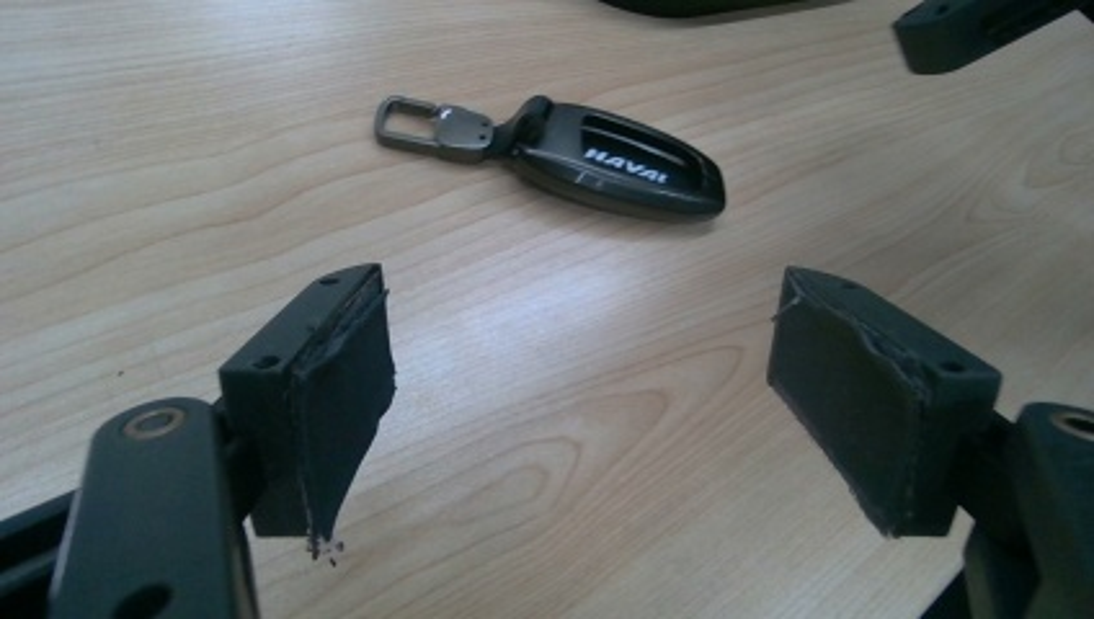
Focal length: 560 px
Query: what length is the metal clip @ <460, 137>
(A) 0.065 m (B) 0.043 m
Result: (B) 0.043 m
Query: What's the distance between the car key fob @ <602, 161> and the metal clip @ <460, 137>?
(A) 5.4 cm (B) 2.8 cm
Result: (A) 5.4 cm
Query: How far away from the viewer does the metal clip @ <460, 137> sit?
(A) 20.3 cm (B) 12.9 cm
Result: (A) 20.3 cm
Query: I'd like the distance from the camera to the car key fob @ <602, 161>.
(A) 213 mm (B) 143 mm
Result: (A) 213 mm
